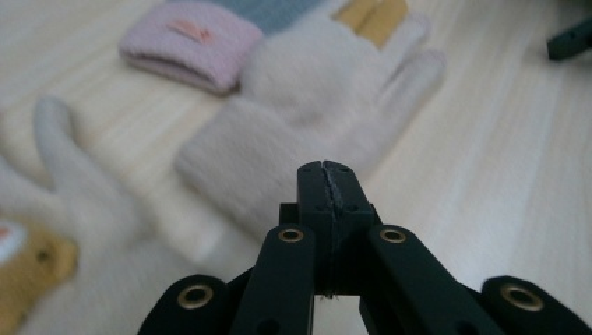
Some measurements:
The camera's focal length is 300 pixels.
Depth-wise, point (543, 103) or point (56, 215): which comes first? point (56, 215)
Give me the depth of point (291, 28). roughly 198 mm
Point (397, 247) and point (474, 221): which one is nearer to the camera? point (397, 247)
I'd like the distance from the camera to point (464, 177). roughly 164 mm
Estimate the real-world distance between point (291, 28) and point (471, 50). roughly 127 mm
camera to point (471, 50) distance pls roughly 211 mm
